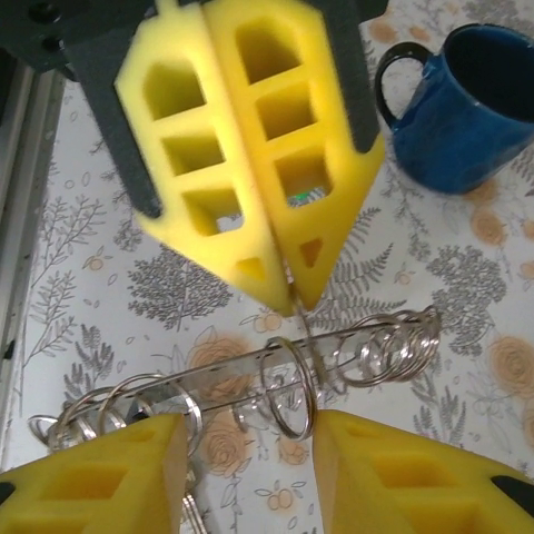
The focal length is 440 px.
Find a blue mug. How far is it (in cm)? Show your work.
Pixel: (493, 88)
Opposite edges: (423, 47), (513, 156)
Size in the image = √((513 − 423)² + (156 − 47)²) = 141 px
Physical size ≈ 9.4 cm
Distance = focal length × physical size ÷ size in the image = 440 × 9.4 ÷ 141 = 29.3 cm
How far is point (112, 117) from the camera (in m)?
0.08
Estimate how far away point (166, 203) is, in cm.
8.5
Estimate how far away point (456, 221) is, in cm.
32.7
